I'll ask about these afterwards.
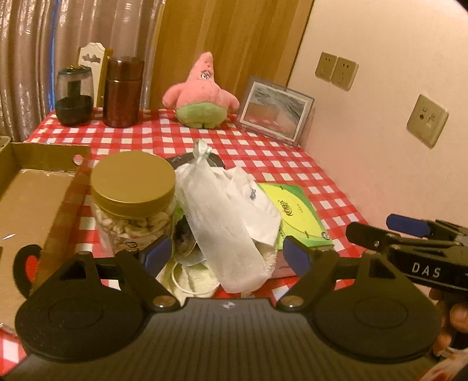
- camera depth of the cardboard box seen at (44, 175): 32.5 cm
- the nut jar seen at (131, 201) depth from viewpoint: 18.0 cm
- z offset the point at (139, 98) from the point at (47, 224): 30.3 cm
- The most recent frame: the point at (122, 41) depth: 109.5 cm
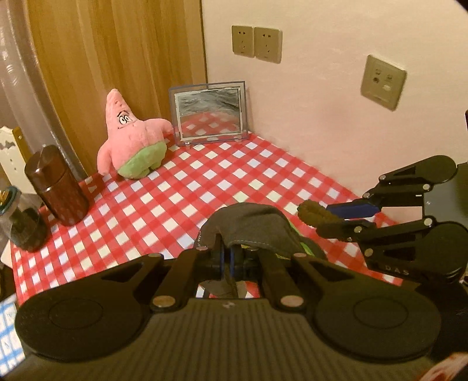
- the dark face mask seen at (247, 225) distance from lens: 13.4 cm
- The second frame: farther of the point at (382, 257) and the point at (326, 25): The point at (326, 25)
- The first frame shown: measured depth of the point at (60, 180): 33.2 cm
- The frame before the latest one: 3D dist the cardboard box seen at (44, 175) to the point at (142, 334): 45.6 cm
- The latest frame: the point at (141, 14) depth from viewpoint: 42.4 cm
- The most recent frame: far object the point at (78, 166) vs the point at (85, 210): The point at (78, 166)
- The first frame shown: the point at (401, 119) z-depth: 36.2 cm
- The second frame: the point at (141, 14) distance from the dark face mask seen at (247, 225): 62.1 cm
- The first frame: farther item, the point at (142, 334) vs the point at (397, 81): The point at (397, 81)
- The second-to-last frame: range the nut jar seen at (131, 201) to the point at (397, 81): 57.2 cm
